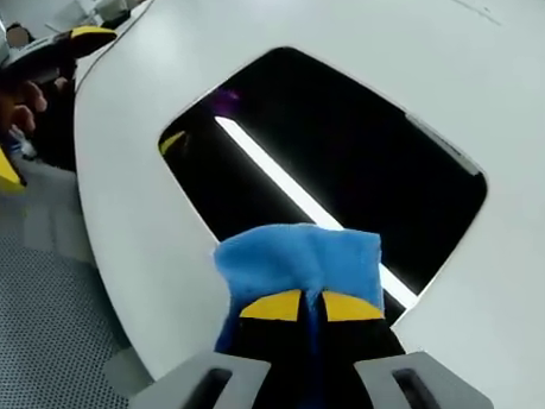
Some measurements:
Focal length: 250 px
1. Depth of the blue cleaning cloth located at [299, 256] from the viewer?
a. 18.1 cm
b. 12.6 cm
b
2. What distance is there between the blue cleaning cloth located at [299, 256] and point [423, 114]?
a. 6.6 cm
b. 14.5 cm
b
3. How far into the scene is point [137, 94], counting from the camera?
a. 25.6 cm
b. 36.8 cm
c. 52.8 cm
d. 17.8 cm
a
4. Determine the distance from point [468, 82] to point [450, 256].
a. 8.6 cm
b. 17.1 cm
b
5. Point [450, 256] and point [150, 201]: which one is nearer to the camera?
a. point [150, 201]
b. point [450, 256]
b
